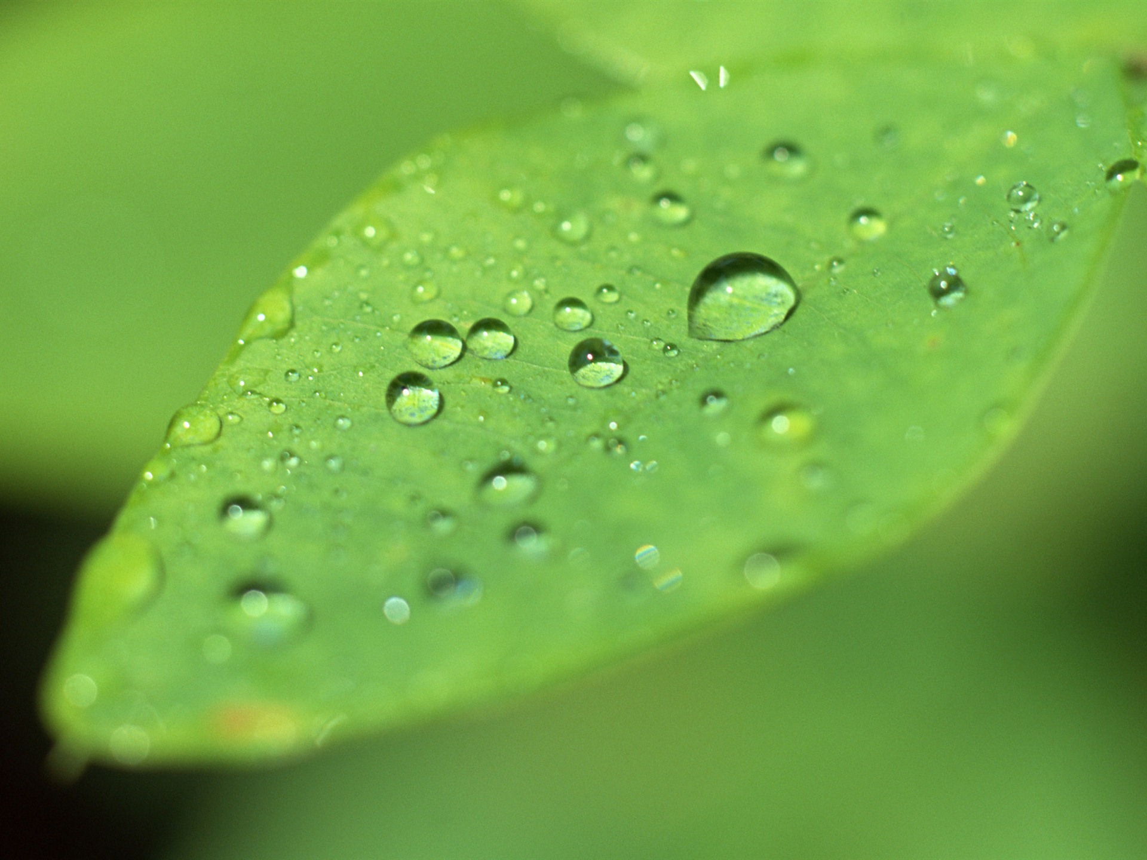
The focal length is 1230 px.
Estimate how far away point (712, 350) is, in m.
0.04
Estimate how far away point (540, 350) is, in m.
0.04
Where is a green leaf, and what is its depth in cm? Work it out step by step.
Location: (630, 475)
Endpoints: (52, 684), (1119, 122)
Size in the image = sqrt((1119 - 52)^2 + (684 - 122)^2) = 1206 px
Physical size ≈ 3.4 cm
Distance = focal length * physical size / size in the image = 1230 * 3.4 / 1206 = 3.5 cm
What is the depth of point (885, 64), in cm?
4.2
